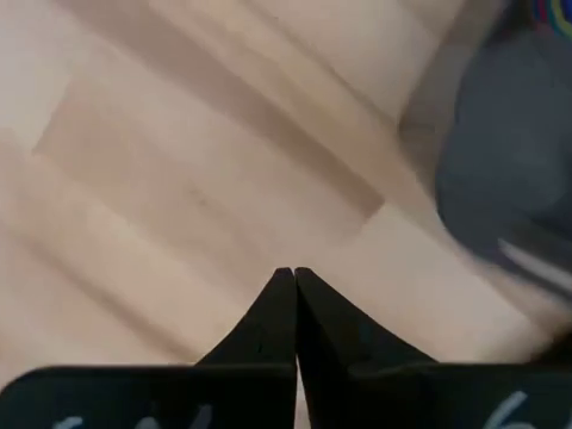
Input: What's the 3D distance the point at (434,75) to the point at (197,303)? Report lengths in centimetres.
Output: 16.1 centimetres
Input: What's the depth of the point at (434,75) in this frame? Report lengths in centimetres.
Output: 17.0 centimetres
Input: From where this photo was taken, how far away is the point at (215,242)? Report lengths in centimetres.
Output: 19.8 centimetres
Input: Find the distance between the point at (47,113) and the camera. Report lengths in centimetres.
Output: 18.1 centimetres
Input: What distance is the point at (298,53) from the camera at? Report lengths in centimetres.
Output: 16.9 centimetres
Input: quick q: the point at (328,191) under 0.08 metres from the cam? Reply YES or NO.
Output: NO
